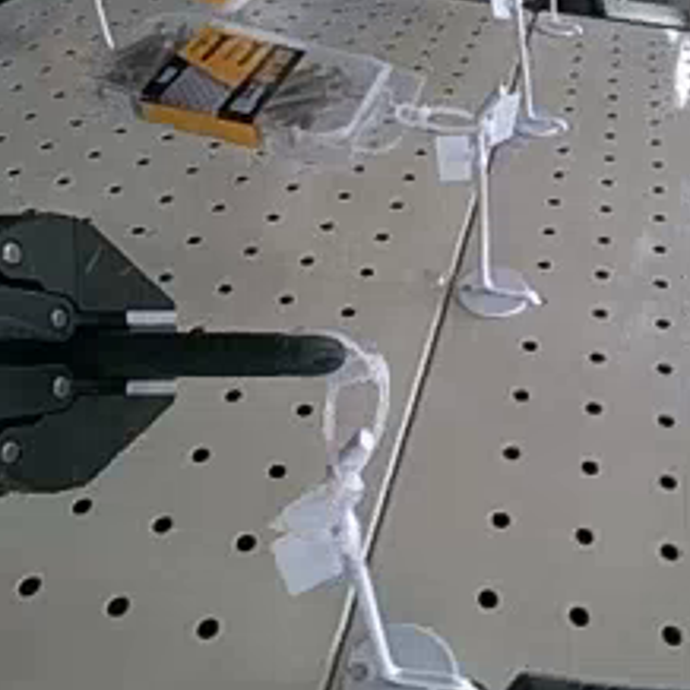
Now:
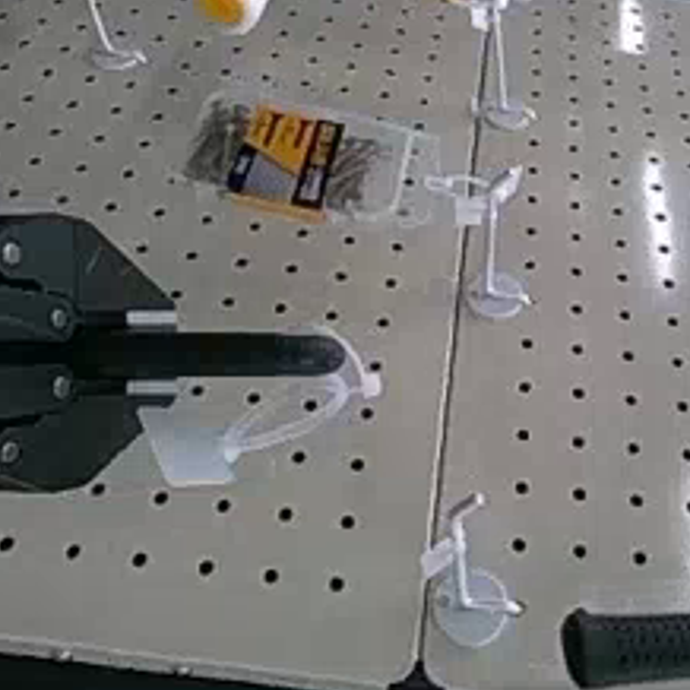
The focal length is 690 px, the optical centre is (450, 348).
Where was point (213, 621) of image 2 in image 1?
[15, 664]
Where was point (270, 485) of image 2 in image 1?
[153, 487]
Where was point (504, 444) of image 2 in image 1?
[486, 463]
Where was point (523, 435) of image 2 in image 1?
[513, 453]
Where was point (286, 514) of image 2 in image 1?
[167, 528]
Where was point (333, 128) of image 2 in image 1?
[292, 53]
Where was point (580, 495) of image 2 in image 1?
[586, 537]
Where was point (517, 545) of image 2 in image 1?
[485, 599]
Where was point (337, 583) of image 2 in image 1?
[212, 630]
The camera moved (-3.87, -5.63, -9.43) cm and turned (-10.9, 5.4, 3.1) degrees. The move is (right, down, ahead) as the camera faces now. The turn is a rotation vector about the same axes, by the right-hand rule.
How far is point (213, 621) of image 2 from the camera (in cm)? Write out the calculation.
In image 1: (15, 664)
Lens distortion: small
Corrected for the turn = (15, 664) rotated by (10.9, -5.4, -3.1) degrees = (-32, 555)
Parallax in x = -32 - 213 = -245 px
Pixels from centre = -32 - 450 = -482 px
Depth = (focal length · move right - pixels from centre · move ahead) / parallax = (690 · (-3.87) - (-482) · (-9.43)) / (-245) = (-2670.3 - 4545.26) / (-245) = -7215.56 / (-245) = 29.5 cm
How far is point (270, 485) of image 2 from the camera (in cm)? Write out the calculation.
In image 1: (153, 487)
Lens distortion: small
Corrected for the turn = (153, 487) rotated by (10.9, -5.4, -3.1) degrees = (85, 375)
Parallax in x = 85 - 270 = -185 px
Pixels from centre = 85 - 450 = -365 px
Depth = (focal length · move right - pixels from centre · move ahead) / parallax = (690 · (-3.87) - (-365) · (-9.43)) / (-185) = (-2670.3 - 3441.95) / (-185) = -6112.25 / (-185) = 33.0 cm
